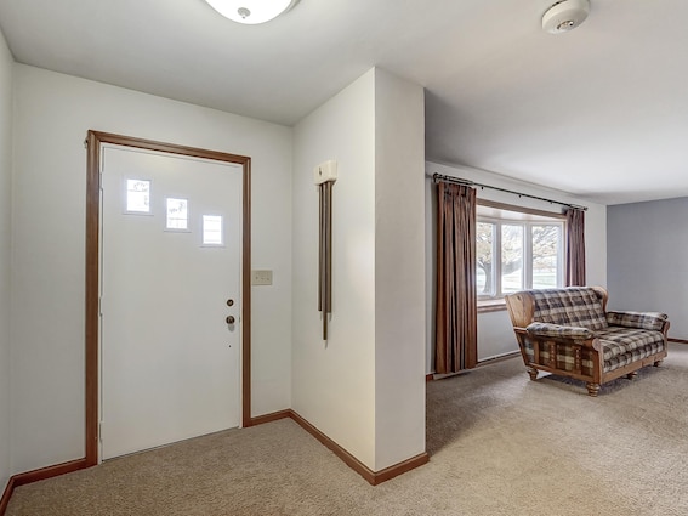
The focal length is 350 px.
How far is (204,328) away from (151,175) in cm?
111

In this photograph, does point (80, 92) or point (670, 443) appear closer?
point (80, 92)

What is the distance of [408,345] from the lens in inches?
85.7

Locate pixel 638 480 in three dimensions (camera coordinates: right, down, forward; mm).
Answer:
(1688, 1275, 2089)

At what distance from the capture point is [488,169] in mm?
4193

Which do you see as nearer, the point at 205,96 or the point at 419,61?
the point at 419,61

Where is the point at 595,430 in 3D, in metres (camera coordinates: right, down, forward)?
(1.87, 1.28, 2.70)

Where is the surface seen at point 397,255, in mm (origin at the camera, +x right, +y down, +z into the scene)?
(317, -14, 2120)

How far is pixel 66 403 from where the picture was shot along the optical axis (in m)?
1.99

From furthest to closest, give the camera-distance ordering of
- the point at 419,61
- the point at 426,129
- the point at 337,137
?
the point at 426,129 > the point at 337,137 > the point at 419,61

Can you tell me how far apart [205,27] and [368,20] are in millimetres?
766

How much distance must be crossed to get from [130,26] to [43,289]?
1.50 m

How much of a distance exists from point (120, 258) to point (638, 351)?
4.96 m

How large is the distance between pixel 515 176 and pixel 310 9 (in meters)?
3.77

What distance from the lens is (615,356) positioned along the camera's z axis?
11.6ft

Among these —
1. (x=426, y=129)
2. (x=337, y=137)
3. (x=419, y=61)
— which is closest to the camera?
(x=419, y=61)

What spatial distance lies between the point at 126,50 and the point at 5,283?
139cm

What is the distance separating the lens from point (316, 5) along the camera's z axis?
151cm

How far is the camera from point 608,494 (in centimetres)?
194

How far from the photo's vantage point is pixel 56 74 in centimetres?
200

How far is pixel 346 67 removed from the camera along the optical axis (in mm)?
2011

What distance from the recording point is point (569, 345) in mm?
3537

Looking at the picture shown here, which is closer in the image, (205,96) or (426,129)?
(205,96)
